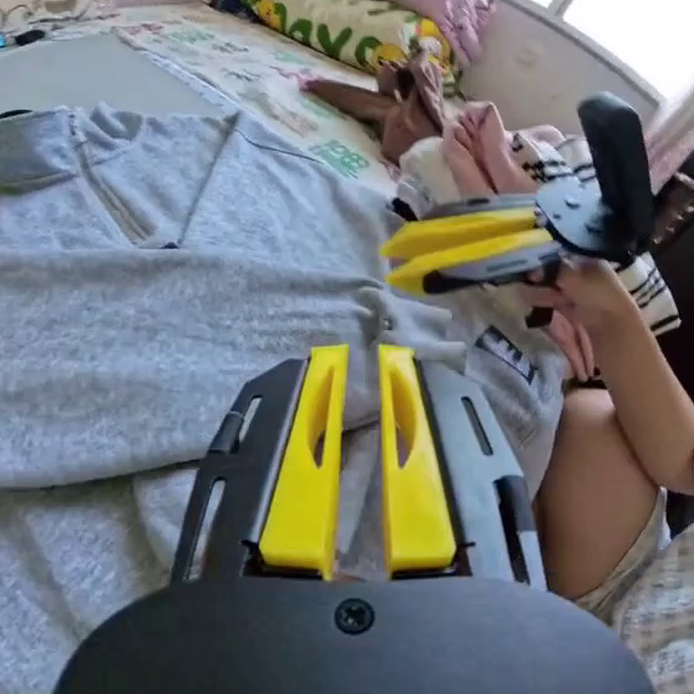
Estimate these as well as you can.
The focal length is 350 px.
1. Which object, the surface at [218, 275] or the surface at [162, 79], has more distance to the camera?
the surface at [162, 79]
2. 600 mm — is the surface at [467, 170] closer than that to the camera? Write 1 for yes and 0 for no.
1
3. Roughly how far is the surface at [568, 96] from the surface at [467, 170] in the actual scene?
1375 mm
